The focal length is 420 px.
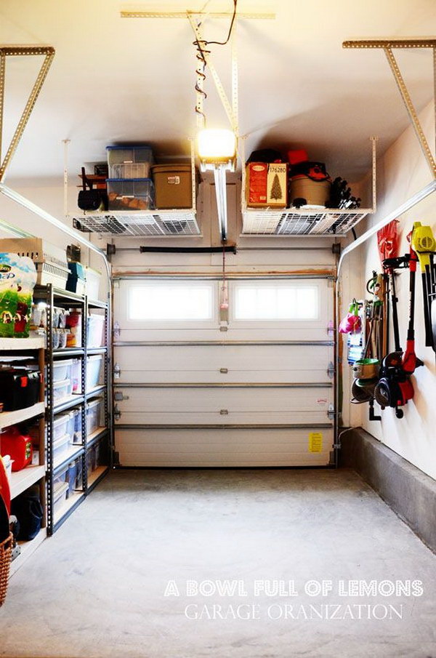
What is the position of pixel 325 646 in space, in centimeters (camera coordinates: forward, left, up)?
(209, -54, -158)

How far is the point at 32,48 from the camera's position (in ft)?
8.81

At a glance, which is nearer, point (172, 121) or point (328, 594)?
point (328, 594)

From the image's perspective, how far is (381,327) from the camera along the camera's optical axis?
409 cm

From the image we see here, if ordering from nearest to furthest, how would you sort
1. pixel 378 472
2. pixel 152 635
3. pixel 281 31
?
1. pixel 152 635
2. pixel 281 31
3. pixel 378 472

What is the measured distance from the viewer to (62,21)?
8.37 feet

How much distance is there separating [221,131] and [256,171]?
1.55 m

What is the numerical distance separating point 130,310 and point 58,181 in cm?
179

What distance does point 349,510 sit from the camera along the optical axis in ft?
12.2

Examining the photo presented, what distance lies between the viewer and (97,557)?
9.78ft

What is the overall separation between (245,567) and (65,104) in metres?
3.80

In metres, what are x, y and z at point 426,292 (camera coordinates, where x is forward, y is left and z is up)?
(3.25, -1.61, 0.28)

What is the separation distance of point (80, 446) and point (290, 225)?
310 centimetres

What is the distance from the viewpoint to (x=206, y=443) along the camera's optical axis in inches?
198

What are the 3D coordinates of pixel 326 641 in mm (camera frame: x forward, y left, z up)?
(2123, -549, -1579)

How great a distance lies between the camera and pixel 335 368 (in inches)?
198

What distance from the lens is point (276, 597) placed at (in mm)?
2494

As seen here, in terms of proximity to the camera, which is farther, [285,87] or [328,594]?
[285,87]

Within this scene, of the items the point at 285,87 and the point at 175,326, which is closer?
the point at 285,87

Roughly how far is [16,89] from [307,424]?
4349 mm

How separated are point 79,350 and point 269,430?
94.6 inches

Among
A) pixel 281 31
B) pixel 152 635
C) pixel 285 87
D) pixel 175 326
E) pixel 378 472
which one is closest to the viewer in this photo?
pixel 152 635

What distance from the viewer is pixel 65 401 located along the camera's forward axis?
372 cm
